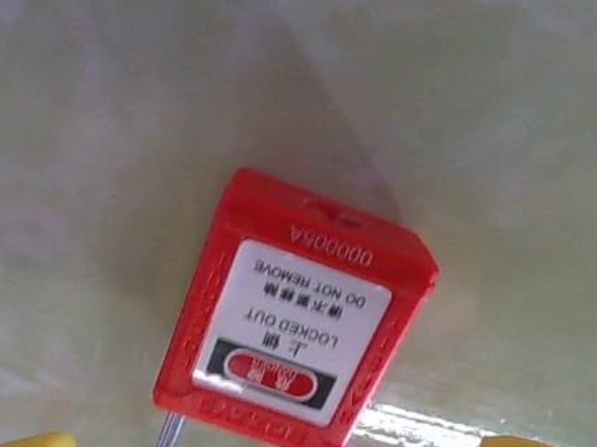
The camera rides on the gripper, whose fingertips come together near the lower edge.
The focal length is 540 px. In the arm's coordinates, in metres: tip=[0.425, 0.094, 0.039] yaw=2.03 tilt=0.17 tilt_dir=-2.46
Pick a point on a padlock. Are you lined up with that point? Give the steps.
Padlock: at (307, 292)
Going straight down, the gripper lands at: (277, 407)
Offset right in the image ≈ 0.005 m
Offset up in the image ≈ 0.023 m
Image right, in the arm's axes = (cos(yaw), sin(yaw)) = (cos(2.03), sin(2.03)) = (-0.443, 0.896)
Image up, in the arm's axes = (-sin(yaw), cos(yaw)) = (-0.896, -0.443)
Move = offset right * image right + offset up * image up = 0.005 * (-0.443, 0.896) + 0.023 * (-0.896, -0.443) = (-0.023, -0.006) m
New position = tip + move = (0.425, 0.094) + (-0.023, -0.006) = (0.402, 0.088) m
Distance to move = sqrt((-0.023)^2 + (-0.006)^2) = 0.024 m
Lined up (within 0.02 m)? 0.024 >= 0.02, so no
